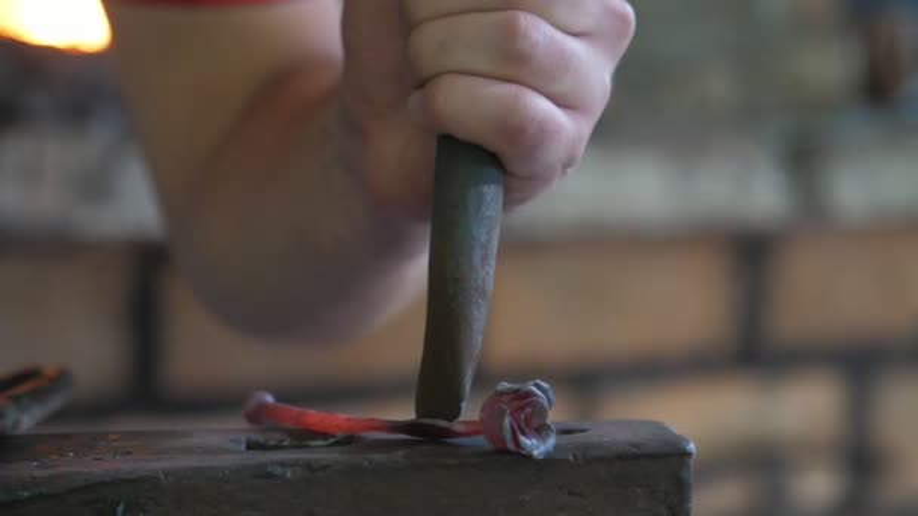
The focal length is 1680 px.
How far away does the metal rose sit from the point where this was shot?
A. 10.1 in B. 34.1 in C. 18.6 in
C. 18.6 in
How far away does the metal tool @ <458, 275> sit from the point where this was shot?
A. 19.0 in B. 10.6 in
A. 19.0 in
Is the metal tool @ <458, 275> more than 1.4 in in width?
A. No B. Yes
A. No
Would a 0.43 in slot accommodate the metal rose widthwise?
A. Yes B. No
B. No
